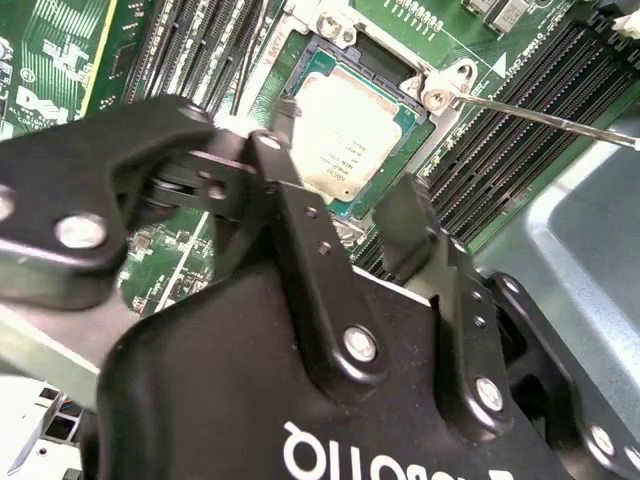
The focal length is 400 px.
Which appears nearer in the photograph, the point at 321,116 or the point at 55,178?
the point at 55,178

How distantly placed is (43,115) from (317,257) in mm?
144

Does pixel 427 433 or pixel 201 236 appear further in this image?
pixel 201 236

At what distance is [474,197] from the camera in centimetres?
17.2

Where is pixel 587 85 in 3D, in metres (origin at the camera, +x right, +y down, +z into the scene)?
(0.099, -0.056, 0.144)

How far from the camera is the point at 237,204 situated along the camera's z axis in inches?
4.26

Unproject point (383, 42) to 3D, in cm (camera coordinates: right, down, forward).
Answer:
(2.3, -6.8, 13.6)

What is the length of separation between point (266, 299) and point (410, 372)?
31 millimetres

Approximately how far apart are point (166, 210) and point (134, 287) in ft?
0.406

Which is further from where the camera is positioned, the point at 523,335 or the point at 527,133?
the point at 527,133

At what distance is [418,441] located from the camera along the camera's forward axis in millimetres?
65

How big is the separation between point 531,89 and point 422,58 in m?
0.044

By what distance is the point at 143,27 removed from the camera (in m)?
0.132

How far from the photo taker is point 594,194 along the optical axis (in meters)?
0.155

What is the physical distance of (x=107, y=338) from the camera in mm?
62

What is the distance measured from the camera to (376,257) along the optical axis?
7.56 inches

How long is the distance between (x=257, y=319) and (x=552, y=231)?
0.473 ft

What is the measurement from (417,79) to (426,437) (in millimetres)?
122

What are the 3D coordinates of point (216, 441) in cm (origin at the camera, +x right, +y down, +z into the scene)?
(-1.3, 2.6, 5.0)

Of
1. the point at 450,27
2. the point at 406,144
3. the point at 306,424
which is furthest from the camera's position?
the point at 406,144

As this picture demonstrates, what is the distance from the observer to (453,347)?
0.266ft

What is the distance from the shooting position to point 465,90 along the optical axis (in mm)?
147

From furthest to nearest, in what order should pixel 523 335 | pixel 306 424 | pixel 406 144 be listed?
pixel 406 144
pixel 523 335
pixel 306 424
